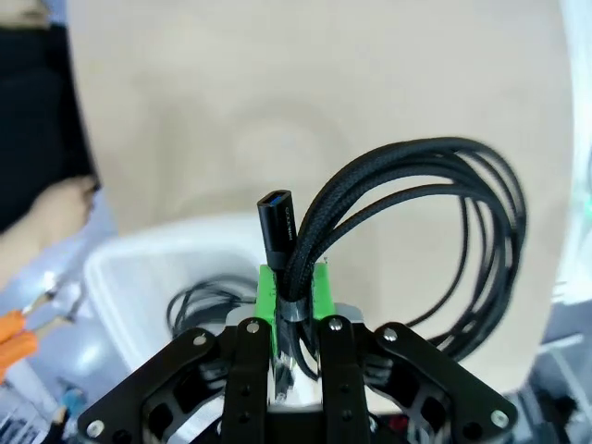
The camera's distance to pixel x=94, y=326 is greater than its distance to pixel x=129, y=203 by 146.7 cm.
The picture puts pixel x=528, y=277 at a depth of 36.9 cm.
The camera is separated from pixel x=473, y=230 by 35.5 cm.
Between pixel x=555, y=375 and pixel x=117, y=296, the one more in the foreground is pixel x=117, y=296.
